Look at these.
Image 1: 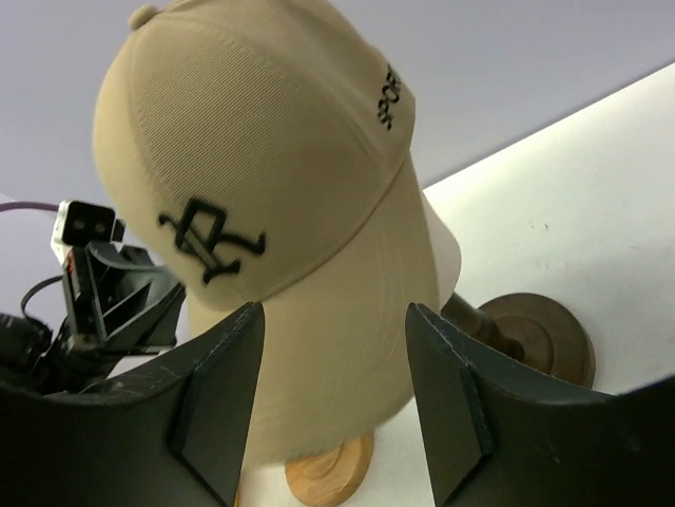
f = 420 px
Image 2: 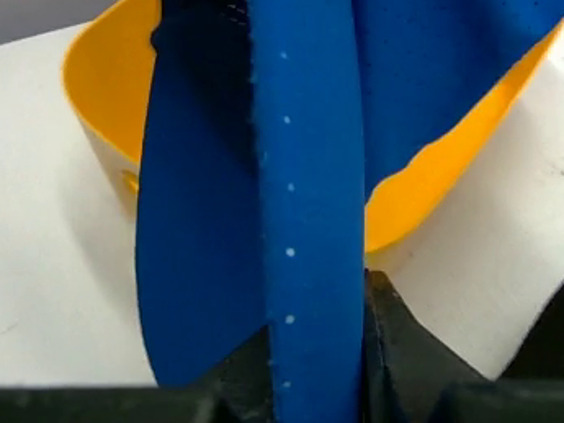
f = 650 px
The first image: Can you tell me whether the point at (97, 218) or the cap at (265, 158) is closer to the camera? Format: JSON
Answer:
{"answer": "cap at (265, 158)"}
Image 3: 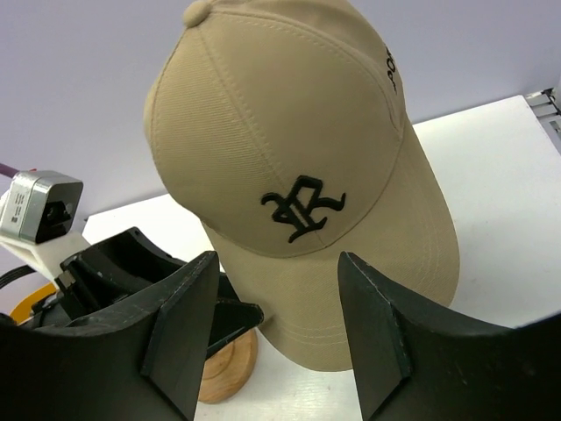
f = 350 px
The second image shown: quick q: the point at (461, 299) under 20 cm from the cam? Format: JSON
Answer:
{"answer": false}
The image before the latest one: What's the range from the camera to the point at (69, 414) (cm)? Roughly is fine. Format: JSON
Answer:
{"answer_cm": 3}
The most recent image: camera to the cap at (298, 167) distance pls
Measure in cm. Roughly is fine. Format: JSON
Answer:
{"answer_cm": 19}
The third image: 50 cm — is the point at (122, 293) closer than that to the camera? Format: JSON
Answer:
{"answer": true}
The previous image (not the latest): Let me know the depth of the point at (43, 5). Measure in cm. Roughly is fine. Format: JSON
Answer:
{"answer_cm": 55}
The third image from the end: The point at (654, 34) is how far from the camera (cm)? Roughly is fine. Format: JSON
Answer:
{"answer_cm": 50}
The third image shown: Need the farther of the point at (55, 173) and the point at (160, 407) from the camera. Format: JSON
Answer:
{"answer": "point at (55, 173)"}
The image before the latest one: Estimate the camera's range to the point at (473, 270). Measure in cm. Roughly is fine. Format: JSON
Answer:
{"answer_cm": 41}
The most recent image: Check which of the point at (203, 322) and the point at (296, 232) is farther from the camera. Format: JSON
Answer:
{"answer": "point at (296, 232)"}
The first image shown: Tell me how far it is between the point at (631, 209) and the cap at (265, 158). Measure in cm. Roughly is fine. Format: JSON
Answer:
{"answer_cm": 44}
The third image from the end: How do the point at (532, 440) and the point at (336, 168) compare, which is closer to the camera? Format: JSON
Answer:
{"answer": "point at (532, 440)"}
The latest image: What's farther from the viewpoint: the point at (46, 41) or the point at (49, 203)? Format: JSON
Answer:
{"answer": "point at (46, 41)"}
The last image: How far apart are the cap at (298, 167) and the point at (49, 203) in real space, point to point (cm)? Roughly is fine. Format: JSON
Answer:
{"answer_cm": 16}
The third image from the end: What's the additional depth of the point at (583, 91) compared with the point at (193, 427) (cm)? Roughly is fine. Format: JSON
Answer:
{"answer_cm": 48}
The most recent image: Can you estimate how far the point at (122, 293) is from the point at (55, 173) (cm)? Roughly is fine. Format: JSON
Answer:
{"answer_cm": 10}
